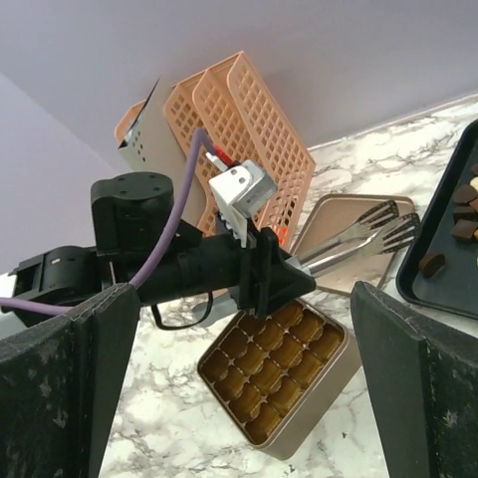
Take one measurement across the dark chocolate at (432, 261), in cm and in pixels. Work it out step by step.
Actual size ≈ 3.4 cm
Edges: (422, 272), (440, 254)
Apparent size = √((440 - 422)² + (272 - 254)²) = 25 px
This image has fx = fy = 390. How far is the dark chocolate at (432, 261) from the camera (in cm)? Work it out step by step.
Depth = focal length × actual size / apparent size = 390 × 3.4 / 25 = 53.0 cm
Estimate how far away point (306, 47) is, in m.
0.689
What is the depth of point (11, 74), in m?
0.895
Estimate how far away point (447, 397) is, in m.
0.073
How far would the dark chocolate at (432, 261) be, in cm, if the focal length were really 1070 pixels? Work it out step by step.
Depth = focal length × actual size / apparent size = 1070 × 3.4 / 25 = 145.5 cm
